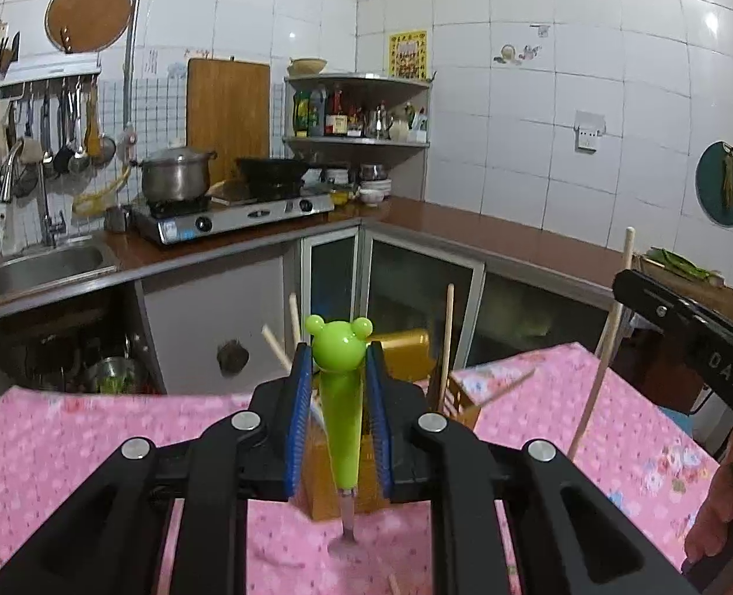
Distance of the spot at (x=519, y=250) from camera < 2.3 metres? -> Yes.
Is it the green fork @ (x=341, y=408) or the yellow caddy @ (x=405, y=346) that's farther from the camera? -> yellow caddy
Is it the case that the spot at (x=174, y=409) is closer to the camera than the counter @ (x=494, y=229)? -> Yes.
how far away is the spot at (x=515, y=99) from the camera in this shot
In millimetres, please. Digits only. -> 1383
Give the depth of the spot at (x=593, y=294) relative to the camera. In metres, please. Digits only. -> 0.929
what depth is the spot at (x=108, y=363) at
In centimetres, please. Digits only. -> 99.3
